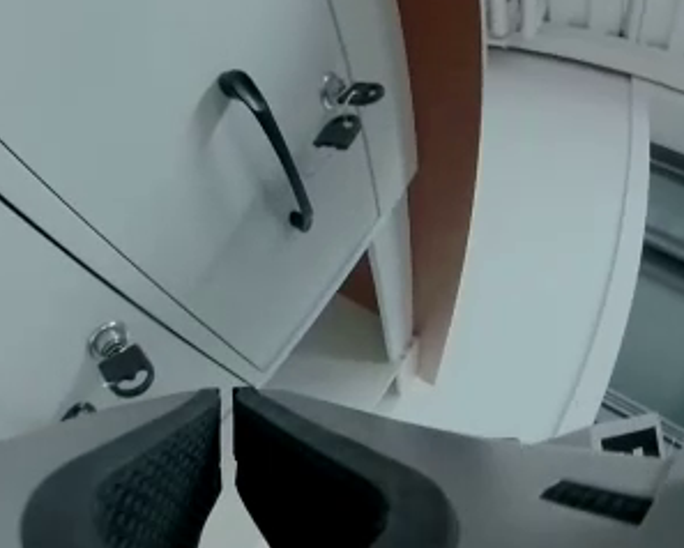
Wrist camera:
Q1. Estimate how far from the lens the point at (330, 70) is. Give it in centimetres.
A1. About 18.4 cm.

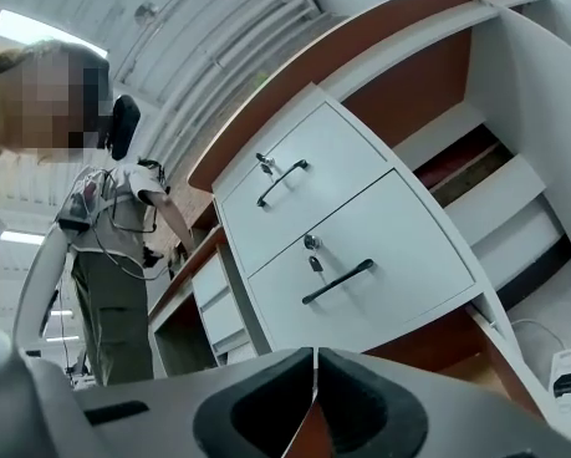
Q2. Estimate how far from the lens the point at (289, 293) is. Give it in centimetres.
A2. About 27.7 cm.

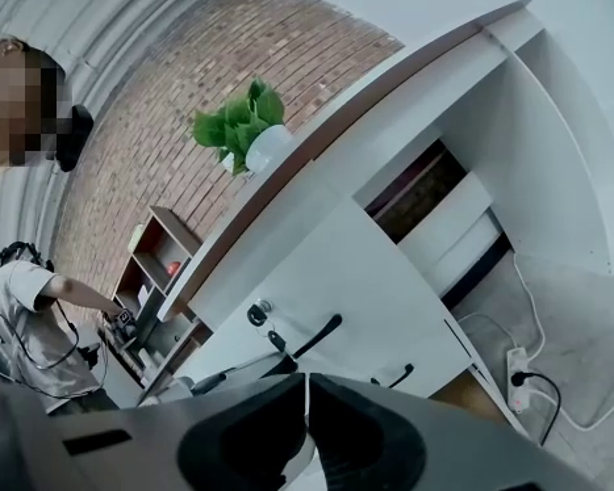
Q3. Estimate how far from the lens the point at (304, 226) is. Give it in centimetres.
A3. About 28.4 cm.

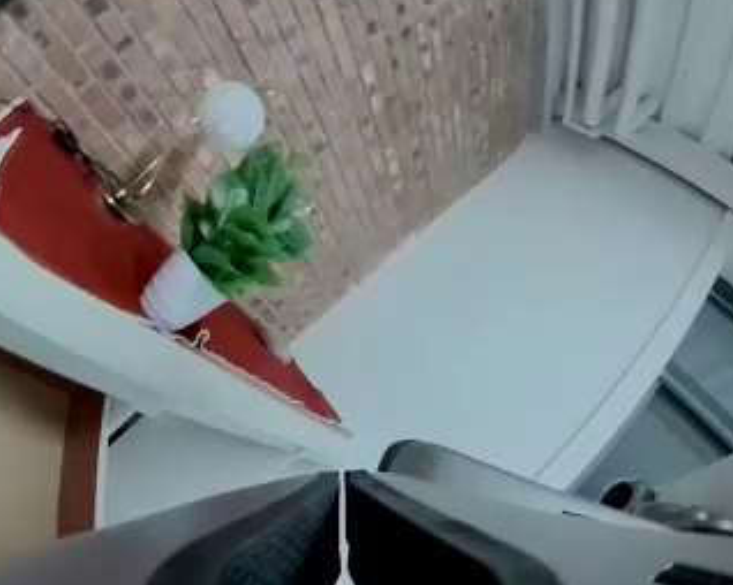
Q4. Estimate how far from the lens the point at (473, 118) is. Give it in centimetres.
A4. About 137.9 cm.

